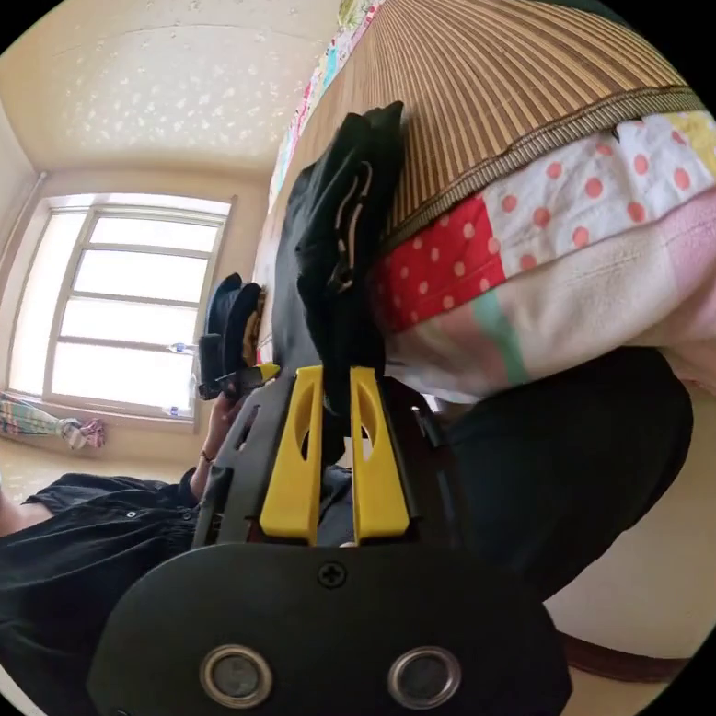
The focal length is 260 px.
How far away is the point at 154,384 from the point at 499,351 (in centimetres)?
251.9

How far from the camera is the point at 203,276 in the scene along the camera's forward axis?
6.904 ft

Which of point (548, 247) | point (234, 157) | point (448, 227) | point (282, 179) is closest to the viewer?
point (548, 247)

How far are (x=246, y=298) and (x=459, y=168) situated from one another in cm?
92.1

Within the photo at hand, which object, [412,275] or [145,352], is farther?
[145,352]

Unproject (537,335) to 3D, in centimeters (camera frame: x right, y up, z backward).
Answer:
(10.9, 1.5, -13.7)

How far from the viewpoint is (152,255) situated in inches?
73.87

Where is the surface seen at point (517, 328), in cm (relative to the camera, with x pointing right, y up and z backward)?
(10.0, 2.0, -14.6)

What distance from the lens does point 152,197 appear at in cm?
171.6

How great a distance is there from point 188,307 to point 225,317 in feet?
4.483

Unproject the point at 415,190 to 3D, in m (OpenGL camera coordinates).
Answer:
(0.050, 0.137, -0.186)

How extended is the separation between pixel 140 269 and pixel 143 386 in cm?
111.7

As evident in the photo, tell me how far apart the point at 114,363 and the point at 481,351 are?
268.5 centimetres

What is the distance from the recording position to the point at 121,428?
1507 millimetres

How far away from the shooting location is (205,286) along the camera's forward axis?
6.725 feet

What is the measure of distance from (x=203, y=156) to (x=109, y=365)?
6.905 feet

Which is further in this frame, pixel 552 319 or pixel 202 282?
pixel 202 282

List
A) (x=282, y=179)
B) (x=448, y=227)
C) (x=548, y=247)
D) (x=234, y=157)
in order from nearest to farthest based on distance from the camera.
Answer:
(x=548, y=247) → (x=448, y=227) → (x=282, y=179) → (x=234, y=157)

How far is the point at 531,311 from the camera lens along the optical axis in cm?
13.2

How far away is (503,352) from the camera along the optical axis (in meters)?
0.166

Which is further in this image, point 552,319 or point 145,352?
point 145,352

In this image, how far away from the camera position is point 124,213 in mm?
1694

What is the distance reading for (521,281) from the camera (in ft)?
0.424
